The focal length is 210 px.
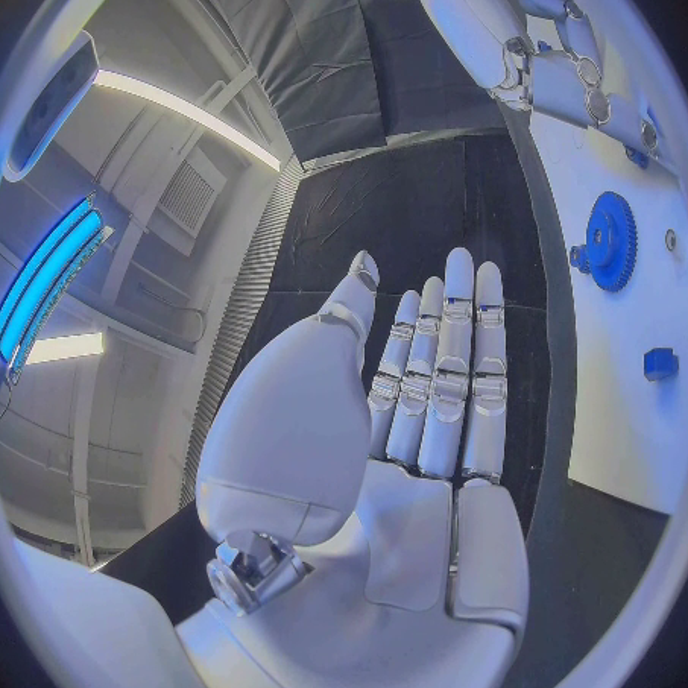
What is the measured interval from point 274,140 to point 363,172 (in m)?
1.540

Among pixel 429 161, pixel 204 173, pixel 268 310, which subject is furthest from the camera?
pixel 204 173

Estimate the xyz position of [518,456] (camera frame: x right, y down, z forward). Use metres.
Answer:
(0.490, 0.256, 0.427)

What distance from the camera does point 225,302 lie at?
153.8 cm

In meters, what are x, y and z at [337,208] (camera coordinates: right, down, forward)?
(-0.032, -0.571, 1.001)

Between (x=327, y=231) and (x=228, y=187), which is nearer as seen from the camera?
(x=327, y=231)

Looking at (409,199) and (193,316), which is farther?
(193,316)

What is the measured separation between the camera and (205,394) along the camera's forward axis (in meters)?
1.302

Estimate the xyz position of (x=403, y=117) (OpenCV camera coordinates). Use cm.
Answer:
(32.3, -98.4, 83.8)

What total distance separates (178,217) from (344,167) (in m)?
1.390

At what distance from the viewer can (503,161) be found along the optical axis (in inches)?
23.85

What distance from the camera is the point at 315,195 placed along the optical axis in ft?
3.775

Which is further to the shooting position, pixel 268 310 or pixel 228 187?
pixel 228 187

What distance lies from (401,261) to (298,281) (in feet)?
1.736

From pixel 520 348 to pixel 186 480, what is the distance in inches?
80.01

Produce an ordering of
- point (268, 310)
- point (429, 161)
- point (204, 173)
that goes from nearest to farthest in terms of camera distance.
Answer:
point (429, 161) → point (268, 310) → point (204, 173)

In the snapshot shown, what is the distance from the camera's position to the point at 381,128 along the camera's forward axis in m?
0.866

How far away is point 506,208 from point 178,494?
2.375m

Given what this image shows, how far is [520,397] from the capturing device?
1.522ft

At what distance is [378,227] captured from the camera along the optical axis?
835 millimetres

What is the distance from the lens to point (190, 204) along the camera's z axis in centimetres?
132.8

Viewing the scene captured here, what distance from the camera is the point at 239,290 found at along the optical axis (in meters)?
1.377

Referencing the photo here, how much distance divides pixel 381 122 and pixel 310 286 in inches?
31.84
